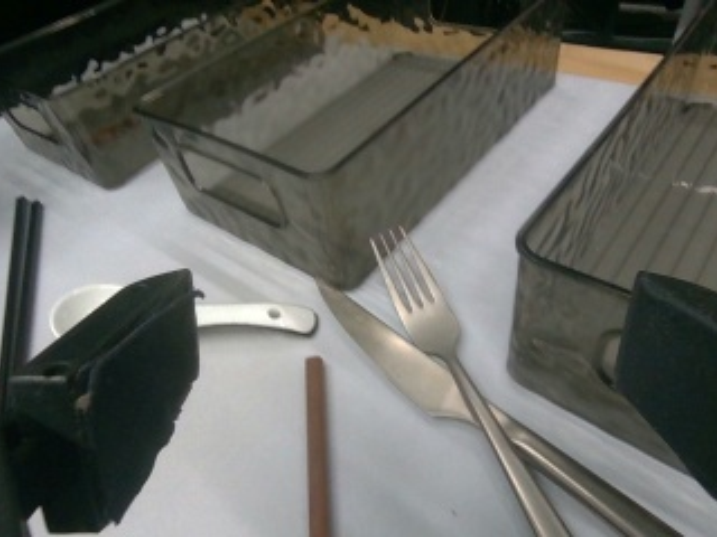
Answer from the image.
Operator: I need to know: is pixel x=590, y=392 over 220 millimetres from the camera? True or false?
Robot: False.
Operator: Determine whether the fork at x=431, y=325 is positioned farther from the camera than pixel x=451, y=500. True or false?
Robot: True.
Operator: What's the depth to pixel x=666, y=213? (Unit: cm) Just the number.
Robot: 25.7
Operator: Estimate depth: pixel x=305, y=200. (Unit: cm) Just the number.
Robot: 21.6
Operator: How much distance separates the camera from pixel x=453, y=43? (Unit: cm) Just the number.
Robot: 41.2
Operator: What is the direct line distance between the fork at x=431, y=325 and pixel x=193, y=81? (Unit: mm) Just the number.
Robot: 213
